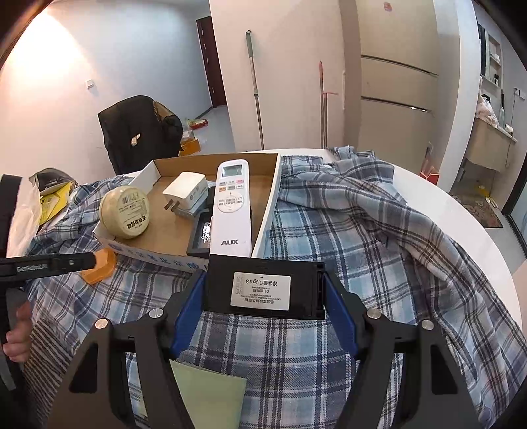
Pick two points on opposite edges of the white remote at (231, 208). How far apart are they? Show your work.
Real span ≈ 4.0 cm
Edge pixels: (213, 208), (250, 208)
Span in pixels = 250 − 213 = 37 px
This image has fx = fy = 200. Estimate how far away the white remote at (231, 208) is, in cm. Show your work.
Depth = focal length × real span / span in pixels = 200 × 4.0 / 37 = 21.6 cm
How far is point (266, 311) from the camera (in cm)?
9.7
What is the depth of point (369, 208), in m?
0.20
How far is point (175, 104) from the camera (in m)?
2.58
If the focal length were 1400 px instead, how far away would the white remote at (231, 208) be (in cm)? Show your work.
Depth = focal length × real span / span in pixels = 1400 × 4.0 / 37 = 151.4 cm
